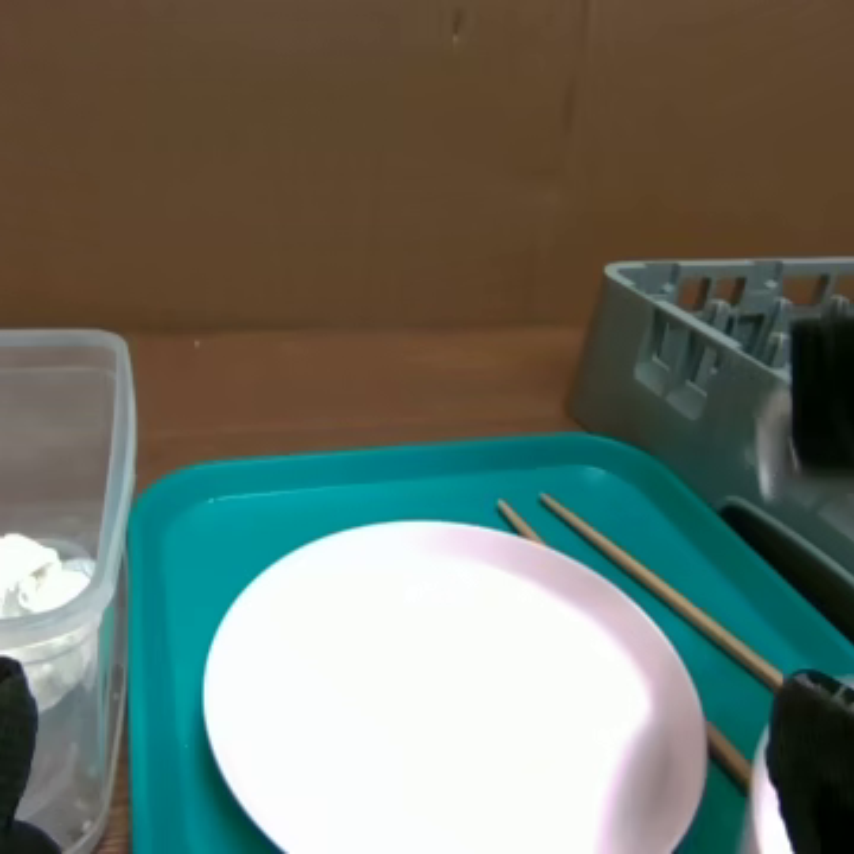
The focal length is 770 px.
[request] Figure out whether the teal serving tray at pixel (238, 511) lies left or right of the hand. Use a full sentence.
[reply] Relative to the gripper, the teal serving tray at pixel (238, 511) is on the left.
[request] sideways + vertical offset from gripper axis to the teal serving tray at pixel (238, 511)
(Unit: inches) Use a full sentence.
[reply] The in-plane displacement from the gripper axis to the teal serving tray at pixel (238, 511) amounts to 3.4 in left and 5.6 in down.
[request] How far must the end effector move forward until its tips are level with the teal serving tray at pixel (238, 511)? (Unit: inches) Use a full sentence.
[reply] The approach depth from the fingertips to the teal serving tray at pixel (238, 511) is about 10.6 in.
